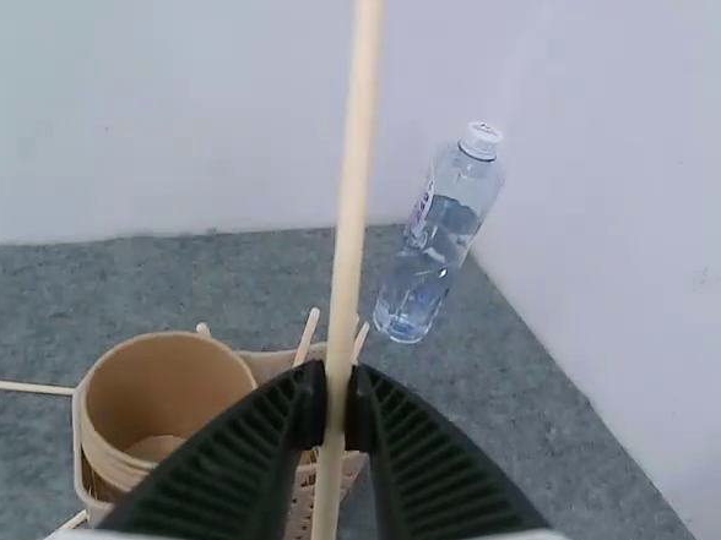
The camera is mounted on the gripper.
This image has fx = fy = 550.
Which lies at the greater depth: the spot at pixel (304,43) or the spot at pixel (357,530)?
Of the pair the spot at pixel (304,43) and the spot at pixel (357,530), the one farther out is the spot at pixel (304,43).
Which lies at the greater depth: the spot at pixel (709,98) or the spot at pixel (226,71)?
Of the pair the spot at pixel (709,98) and the spot at pixel (226,71), the one farther out is the spot at pixel (226,71).
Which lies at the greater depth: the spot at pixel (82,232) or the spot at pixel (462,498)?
Of the pair the spot at pixel (82,232) and the spot at pixel (462,498), the one farther out is the spot at pixel (82,232).
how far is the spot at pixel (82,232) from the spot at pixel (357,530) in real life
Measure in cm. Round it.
The spot at pixel (357,530) and the spot at pixel (82,232) sit about 39cm from each other.
